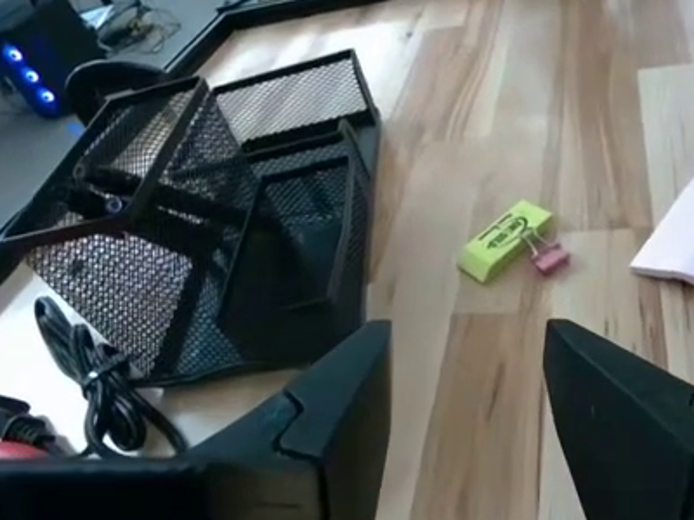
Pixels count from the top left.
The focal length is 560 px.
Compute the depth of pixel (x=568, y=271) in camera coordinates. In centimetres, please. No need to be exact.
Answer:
24 cm.
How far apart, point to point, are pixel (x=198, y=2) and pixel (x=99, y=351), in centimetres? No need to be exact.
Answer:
396 cm.
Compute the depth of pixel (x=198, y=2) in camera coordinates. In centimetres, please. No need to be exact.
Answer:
376 cm.
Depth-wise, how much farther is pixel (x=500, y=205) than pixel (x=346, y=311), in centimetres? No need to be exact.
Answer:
4 cm.
